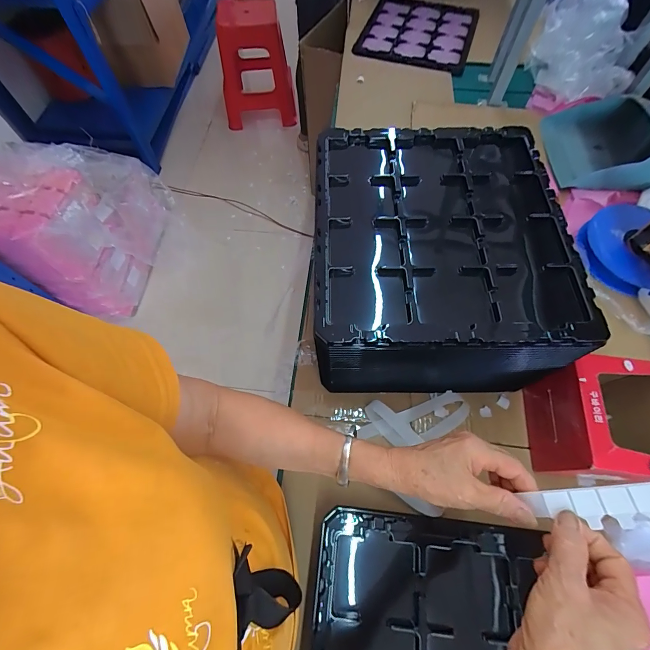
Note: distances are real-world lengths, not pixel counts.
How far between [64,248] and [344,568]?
1317mm

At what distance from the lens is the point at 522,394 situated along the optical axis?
584 mm

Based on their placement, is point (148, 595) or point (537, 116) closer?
point (148, 595)

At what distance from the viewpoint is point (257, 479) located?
0.42 metres

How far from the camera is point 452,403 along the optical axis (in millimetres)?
553

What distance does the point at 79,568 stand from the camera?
0.517 feet

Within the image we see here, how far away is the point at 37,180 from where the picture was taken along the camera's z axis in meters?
1.09

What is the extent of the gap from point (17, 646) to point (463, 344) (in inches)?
15.50

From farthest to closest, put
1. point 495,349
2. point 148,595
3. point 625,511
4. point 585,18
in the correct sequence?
1. point 585,18
2. point 495,349
3. point 625,511
4. point 148,595

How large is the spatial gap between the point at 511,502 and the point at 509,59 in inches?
41.19

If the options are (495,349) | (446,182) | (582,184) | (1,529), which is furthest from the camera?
(582,184)

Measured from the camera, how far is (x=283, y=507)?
1.410 feet

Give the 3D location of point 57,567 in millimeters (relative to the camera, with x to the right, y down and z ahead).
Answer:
(-119, 108, 151)

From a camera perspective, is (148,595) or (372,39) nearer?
(148,595)

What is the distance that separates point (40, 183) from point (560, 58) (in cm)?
155.2

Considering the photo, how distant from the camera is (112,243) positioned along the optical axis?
1.28 m

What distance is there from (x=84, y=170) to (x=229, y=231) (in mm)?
649

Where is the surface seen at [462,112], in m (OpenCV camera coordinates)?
(0.384, -0.594, 0.945)

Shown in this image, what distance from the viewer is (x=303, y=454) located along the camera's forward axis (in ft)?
1.13

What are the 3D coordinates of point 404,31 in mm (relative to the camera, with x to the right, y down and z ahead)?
(266, -988, 1138)

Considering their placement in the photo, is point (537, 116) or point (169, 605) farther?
point (537, 116)

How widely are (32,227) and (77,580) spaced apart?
125.7 centimetres

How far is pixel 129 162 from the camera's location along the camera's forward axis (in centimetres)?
132.8
